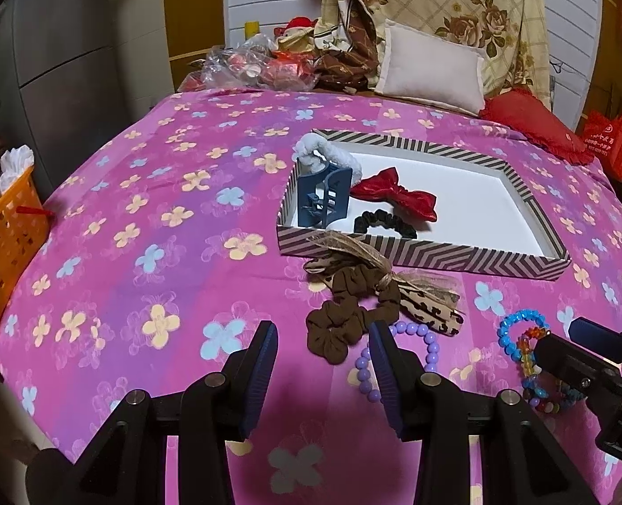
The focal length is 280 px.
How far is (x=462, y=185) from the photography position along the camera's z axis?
1.154 feet

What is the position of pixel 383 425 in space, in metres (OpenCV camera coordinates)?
(0.049, 0.119, 0.156)

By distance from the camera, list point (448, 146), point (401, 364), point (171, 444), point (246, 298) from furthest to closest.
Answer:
point (448, 146), point (246, 298), point (171, 444), point (401, 364)

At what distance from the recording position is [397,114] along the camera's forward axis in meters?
0.542

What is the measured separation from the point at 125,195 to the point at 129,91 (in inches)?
56.54

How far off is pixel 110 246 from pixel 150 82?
1.446m

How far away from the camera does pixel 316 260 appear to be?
22.6 cm

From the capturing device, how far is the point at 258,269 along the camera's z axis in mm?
253

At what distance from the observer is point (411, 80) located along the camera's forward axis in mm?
755

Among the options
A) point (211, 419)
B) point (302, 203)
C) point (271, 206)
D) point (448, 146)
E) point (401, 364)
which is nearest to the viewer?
point (211, 419)

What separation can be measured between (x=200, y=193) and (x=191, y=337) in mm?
206

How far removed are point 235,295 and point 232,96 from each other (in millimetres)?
680

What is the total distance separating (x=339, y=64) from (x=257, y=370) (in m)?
0.967

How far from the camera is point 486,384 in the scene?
16.7 centimetres

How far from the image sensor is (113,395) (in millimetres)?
161

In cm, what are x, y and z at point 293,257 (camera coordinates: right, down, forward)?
(-1.7, 0.5, 26.2)

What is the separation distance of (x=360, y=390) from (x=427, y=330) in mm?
72

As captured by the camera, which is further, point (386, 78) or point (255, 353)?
point (386, 78)

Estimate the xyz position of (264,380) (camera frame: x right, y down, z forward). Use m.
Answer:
(-0.017, 0.046, 0.091)

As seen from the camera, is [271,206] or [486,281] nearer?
[486,281]

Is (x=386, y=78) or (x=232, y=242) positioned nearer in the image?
(x=232, y=242)

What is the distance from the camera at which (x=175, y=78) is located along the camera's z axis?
108.6 cm

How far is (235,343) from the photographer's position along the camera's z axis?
202 millimetres
